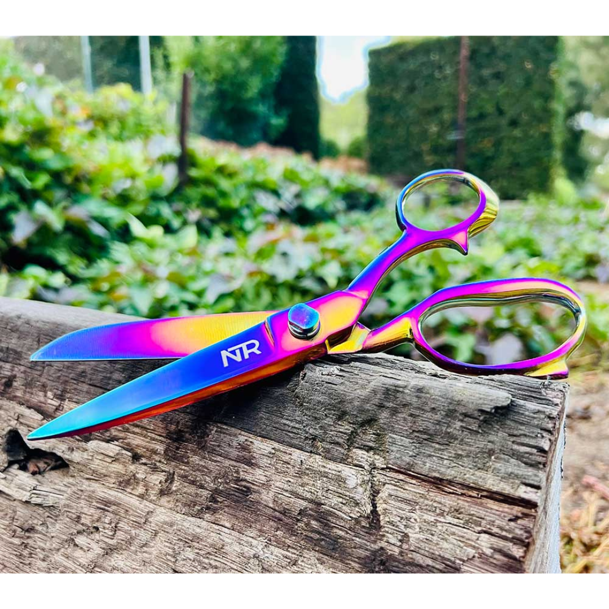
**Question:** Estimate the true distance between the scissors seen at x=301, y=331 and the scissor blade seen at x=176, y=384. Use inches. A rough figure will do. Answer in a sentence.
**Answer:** The 3D distance between the scissors seen at x=301, y=331 and the scissor blade seen at x=176, y=384 comes to 2 inches.

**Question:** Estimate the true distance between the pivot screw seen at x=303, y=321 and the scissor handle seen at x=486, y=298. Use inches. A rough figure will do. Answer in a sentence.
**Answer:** The 3D distance between the pivot screw seen at x=303, y=321 and the scissor handle seen at x=486, y=298 comes to 3 inches.

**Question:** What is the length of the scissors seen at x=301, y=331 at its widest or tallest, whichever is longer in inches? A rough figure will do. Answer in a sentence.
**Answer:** At full length, the scissors seen at x=301, y=331 measure close to 10 inches.

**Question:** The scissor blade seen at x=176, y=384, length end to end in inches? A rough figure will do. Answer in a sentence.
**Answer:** The span of the scissor blade seen at x=176, y=384 along its longest direction is 4 inches.

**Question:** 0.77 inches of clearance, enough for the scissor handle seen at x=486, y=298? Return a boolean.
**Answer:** False

